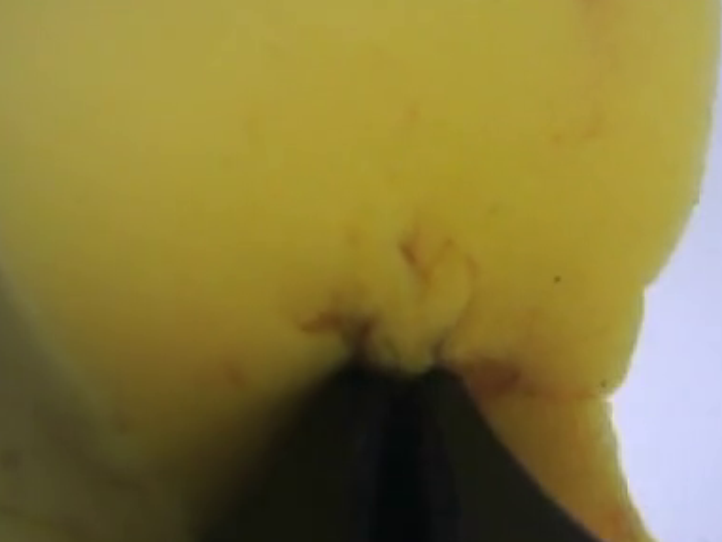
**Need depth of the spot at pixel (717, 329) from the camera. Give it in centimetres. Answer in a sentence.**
The spot at pixel (717, 329) is at a depth of 19.3 centimetres.

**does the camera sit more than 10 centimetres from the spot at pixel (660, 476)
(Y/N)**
Y

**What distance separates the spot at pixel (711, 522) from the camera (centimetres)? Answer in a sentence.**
Along the camera's viewing axis, the spot at pixel (711, 522) is 19.5 centimetres out.

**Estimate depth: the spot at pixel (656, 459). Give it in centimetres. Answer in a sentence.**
From the viewpoint of this photo, the spot at pixel (656, 459) is 18.9 centimetres away.

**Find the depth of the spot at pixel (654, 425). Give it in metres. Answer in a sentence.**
From the lens, the spot at pixel (654, 425) is about 0.189 metres away.

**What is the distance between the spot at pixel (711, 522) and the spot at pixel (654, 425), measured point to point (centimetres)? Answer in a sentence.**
The estimated distance from the spot at pixel (654, 425) to the spot at pixel (711, 522) is 2.6 centimetres.

